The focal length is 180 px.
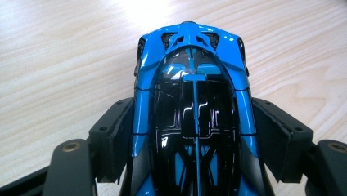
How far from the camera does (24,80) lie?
0.148 meters

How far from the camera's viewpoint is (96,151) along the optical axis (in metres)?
0.064

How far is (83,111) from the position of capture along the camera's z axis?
138 millimetres

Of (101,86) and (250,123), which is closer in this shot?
(250,123)

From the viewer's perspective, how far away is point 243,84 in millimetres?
88

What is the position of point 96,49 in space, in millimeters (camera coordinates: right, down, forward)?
(-71, -45, 165)

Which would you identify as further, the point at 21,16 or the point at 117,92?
the point at 21,16

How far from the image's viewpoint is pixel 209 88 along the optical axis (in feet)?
0.271

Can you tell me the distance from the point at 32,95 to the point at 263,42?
0.212 meters

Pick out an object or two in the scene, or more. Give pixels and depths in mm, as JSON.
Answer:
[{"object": "blue toy car", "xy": [192, 106], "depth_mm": 77}]

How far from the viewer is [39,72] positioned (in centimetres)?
15.2

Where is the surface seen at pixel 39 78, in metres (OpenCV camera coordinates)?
(-0.113, -0.016, 0.149)

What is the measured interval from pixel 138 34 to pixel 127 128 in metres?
0.124

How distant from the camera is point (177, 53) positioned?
9.6cm

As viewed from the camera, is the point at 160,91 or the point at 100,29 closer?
the point at 160,91

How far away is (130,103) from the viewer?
0.283 ft

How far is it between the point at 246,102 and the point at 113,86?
0.107 m

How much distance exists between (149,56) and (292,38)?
16.4 cm
